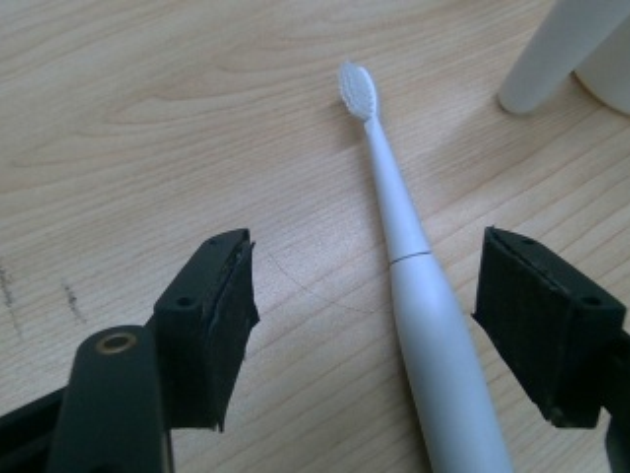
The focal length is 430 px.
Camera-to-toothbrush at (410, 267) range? Approx. 14.6 centimeters
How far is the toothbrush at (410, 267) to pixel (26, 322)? Approx. 14.2 centimeters
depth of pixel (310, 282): Approx. 16.5 centimeters
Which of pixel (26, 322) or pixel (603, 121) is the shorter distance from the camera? Pixel (26, 322)
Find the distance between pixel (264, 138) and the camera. Approx. 18.0 centimeters
